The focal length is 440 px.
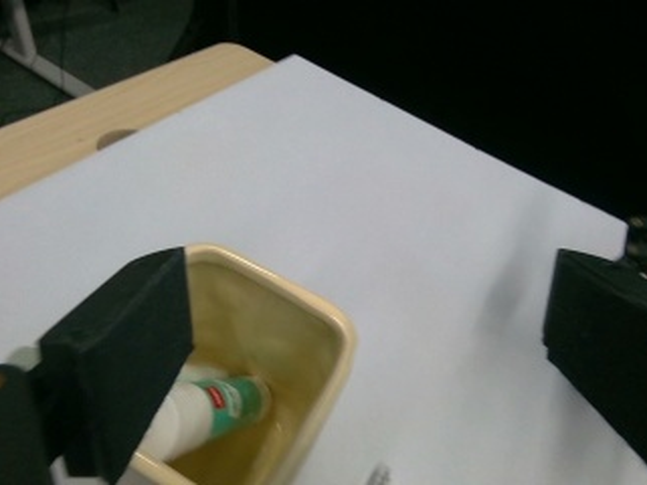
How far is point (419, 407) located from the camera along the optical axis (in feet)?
0.894

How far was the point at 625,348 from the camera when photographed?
0.070 metres

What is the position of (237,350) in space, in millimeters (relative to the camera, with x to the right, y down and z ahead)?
(-44, 55, 224)

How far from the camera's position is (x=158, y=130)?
1.284ft

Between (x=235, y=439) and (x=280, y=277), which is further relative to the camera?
(x=235, y=439)

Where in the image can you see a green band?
(241, 403)

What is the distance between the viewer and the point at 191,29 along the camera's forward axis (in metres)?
1.391

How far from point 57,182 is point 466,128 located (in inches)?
40.95

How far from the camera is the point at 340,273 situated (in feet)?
1.080

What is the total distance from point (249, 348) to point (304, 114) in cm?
30.4

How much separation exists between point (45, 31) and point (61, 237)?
184.3cm

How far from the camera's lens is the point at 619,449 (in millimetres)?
284

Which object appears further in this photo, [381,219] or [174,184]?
[381,219]

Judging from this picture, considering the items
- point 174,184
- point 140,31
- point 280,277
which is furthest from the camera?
point 140,31

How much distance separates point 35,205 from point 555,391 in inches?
15.19

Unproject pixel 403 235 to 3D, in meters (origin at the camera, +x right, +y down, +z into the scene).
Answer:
(0.068, -0.006, 0.370)

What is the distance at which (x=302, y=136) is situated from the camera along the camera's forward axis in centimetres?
43.3

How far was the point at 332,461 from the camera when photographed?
24.0 centimetres
